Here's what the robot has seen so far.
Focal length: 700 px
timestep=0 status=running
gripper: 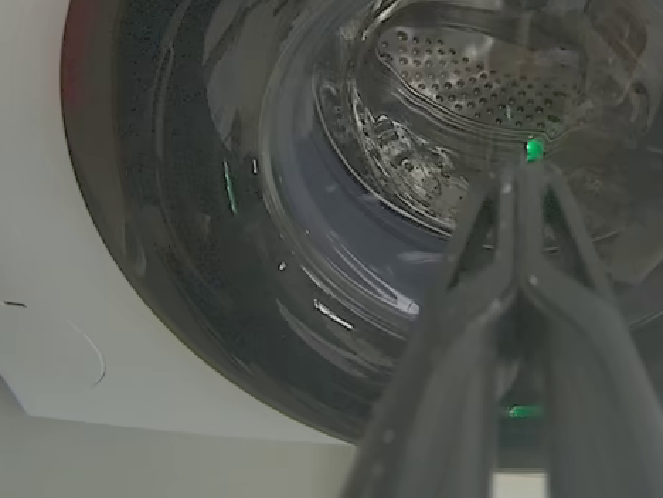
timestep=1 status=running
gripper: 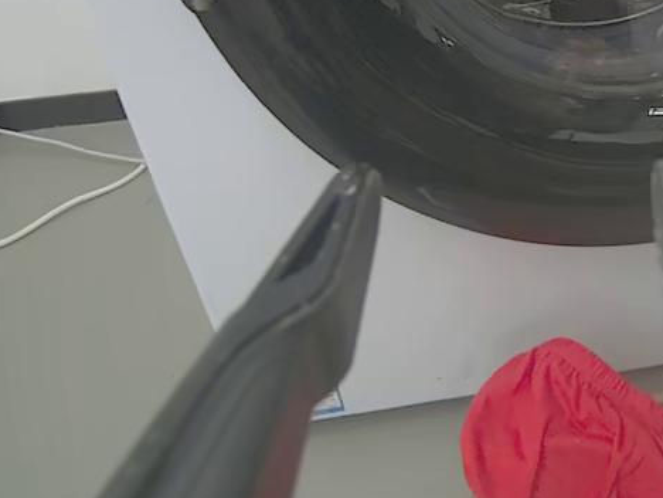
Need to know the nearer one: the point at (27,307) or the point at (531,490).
point at (531,490)

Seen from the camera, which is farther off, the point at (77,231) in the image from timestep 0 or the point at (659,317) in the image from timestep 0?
point at (77,231) in the image from timestep 0

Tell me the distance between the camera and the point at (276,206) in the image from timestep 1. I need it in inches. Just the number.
20

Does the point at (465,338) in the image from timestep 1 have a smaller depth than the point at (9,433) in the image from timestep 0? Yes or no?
Yes

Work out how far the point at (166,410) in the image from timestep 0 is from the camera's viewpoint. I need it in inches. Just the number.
28

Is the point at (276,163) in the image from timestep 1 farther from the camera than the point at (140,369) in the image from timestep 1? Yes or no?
No

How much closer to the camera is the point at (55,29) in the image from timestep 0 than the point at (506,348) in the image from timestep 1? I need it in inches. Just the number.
6

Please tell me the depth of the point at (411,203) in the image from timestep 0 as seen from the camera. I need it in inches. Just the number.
21

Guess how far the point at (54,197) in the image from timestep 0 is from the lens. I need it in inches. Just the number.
22

